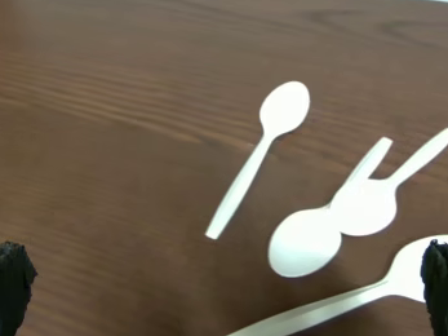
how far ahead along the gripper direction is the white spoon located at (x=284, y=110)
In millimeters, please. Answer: Looking down the gripper's axis, the fingertips are behind the white spoon located at (x=284, y=110) by 248 millimeters.
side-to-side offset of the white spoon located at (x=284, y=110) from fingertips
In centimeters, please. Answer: The left-right offset of the white spoon located at (x=284, y=110) with respect to the end effector is 5.2 centimeters to the right.
